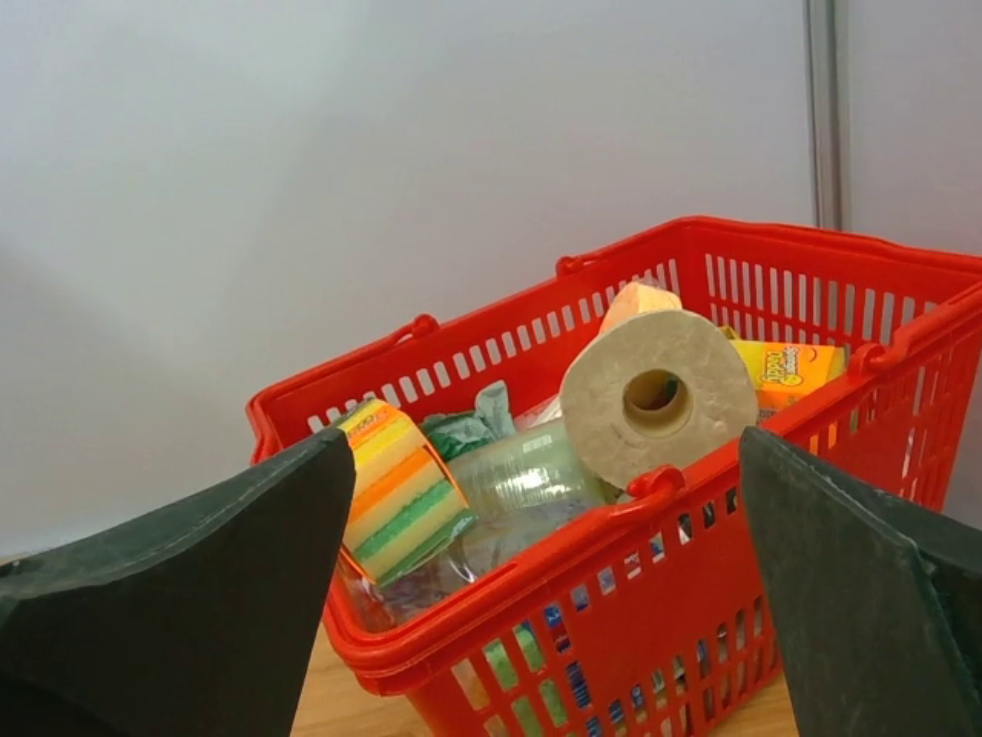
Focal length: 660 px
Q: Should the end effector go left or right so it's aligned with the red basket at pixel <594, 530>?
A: Right.
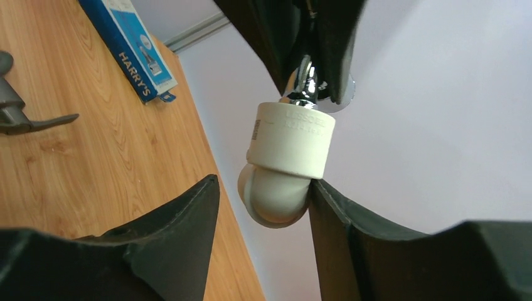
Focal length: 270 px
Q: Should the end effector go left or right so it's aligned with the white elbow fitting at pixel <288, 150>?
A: Right.
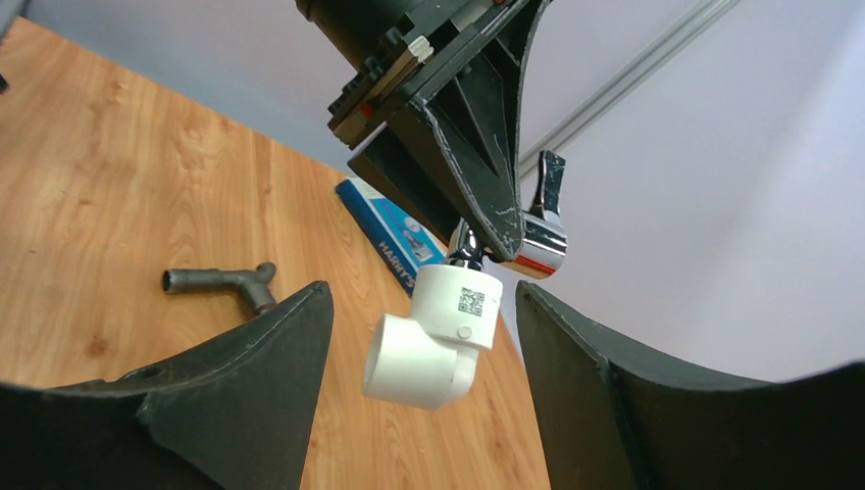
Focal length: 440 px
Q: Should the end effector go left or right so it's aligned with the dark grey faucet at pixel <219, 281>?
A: Left.
